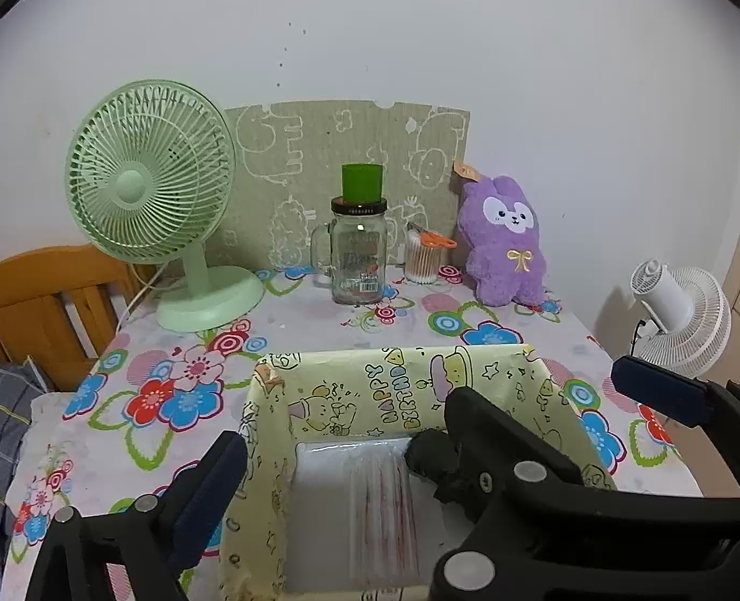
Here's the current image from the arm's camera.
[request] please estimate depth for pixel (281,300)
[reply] Approx. 47.1 cm
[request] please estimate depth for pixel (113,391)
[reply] Approx. 29.0 cm
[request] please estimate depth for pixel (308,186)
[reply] Approx. 51.1 cm
